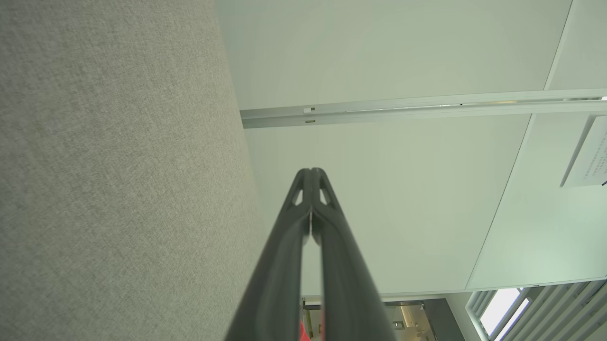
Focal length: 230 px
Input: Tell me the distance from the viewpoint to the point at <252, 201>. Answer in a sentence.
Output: Relative to the camera, the point at <252, 201> sits at a depth of 45.6 cm.
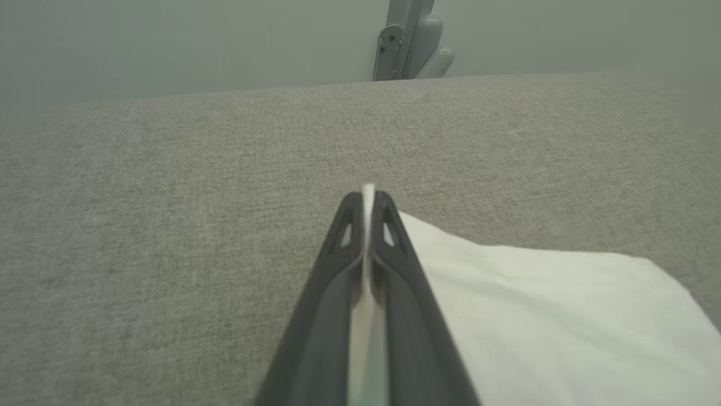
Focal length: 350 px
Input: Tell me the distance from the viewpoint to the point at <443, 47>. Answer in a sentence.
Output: Relative to the camera, the point at <443, 47> sits at a depth of 51.8 cm.
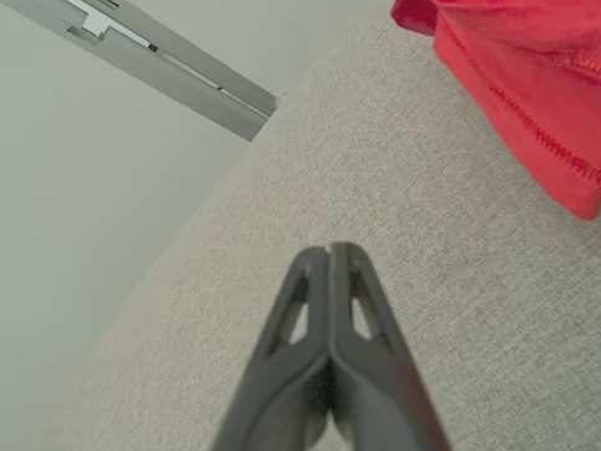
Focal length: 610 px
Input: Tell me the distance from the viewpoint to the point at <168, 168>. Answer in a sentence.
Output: Relative to the camera, the point at <168, 168> sits at a depth of 84.2 cm.
